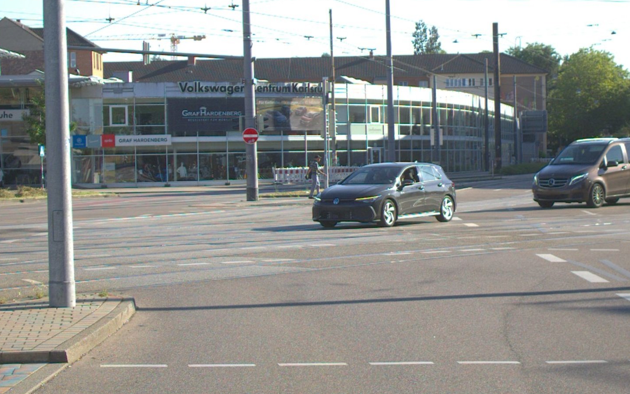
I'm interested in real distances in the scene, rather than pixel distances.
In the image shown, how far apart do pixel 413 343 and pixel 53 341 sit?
319cm

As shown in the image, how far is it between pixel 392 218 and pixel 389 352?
2097 centimetres

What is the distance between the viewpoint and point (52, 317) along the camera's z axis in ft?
46.0

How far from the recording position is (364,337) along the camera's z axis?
13.7 meters

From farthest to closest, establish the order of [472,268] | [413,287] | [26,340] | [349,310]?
[472,268]
[413,287]
[349,310]
[26,340]

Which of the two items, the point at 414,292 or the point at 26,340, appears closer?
the point at 26,340

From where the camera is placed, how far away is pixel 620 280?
777 inches

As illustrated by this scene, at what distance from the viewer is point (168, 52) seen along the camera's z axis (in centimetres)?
5700

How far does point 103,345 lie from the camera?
12.4 m

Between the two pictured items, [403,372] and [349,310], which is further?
[349,310]

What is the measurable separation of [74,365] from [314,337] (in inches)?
114

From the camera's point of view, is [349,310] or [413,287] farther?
[413,287]

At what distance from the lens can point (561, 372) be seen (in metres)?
11.6

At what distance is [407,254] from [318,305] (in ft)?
24.5

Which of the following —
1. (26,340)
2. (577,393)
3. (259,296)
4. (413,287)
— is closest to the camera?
(577,393)

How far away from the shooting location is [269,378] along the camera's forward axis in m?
11.0

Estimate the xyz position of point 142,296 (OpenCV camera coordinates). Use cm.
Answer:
(-184, 105, 1601)

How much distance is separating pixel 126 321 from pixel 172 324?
70cm

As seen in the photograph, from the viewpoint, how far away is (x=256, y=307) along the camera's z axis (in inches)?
641

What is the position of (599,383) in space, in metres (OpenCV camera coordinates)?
(2.05, 1.33, 10.86)

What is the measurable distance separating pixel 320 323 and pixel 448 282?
196 inches

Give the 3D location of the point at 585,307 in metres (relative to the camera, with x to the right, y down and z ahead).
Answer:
(2.97, 1.20, 16.53)

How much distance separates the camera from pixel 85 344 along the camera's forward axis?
466 inches
